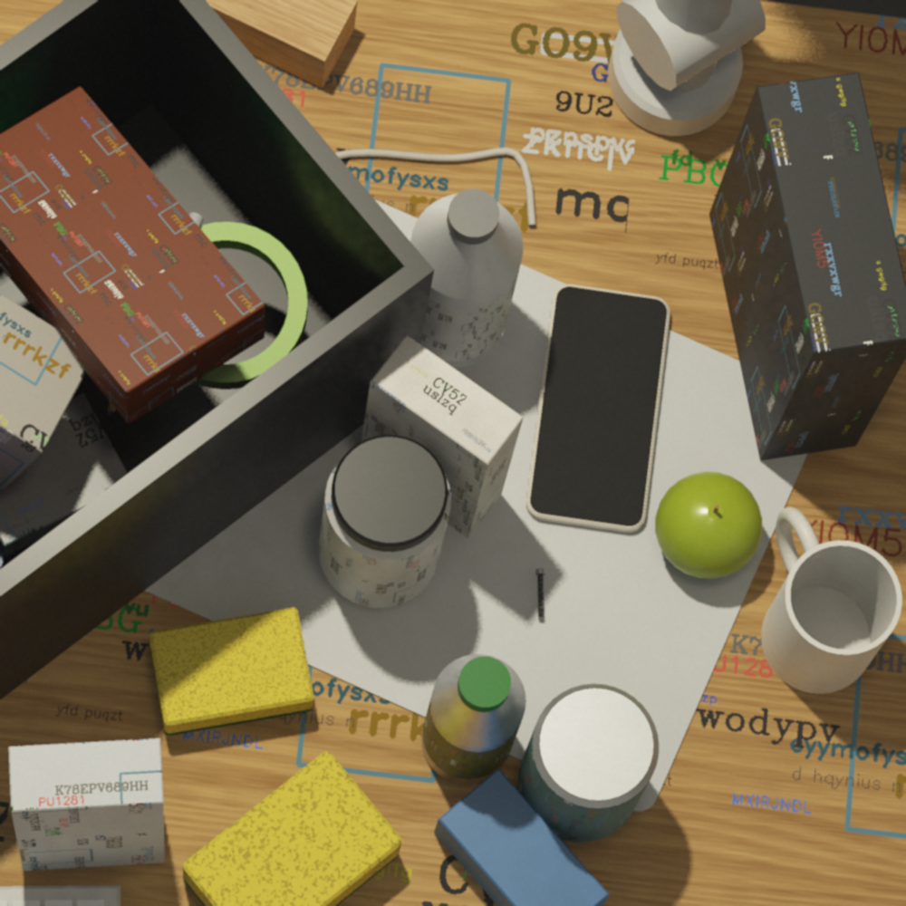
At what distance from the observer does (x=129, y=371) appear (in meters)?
2.21

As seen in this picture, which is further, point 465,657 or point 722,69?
point 722,69

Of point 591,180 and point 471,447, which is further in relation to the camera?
point 591,180

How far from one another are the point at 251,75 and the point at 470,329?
224 mm

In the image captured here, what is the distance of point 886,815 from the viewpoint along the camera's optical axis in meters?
2.40

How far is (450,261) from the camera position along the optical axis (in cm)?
231.4

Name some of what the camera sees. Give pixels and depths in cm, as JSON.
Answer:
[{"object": "bolt", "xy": [540, 592], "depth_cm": 241.5}, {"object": "box", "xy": [446, 427], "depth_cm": 227.7}]

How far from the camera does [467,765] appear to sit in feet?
7.65

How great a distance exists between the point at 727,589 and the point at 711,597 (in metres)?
0.01

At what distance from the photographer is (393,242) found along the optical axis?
224.5 cm

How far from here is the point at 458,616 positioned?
7.912ft

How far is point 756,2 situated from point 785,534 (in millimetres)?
327

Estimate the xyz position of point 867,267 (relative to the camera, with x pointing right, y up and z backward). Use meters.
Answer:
(0.239, 0.107, -2.265)

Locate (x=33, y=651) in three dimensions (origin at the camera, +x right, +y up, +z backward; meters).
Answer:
(-0.249, -0.118, -2.334)

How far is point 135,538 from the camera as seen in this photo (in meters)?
2.28

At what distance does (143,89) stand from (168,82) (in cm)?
4.3

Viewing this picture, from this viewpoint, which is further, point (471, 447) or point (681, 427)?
point (681, 427)

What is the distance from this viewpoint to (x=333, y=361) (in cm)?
225.5
